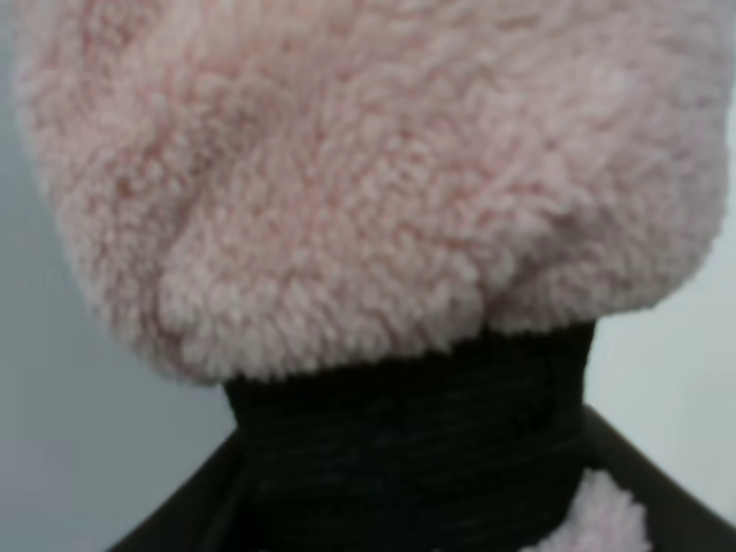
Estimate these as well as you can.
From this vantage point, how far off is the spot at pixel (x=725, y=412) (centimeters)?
about 33.5 cm
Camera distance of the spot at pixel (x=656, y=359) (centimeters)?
about 35.9 cm
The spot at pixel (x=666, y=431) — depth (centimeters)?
about 34.7 cm
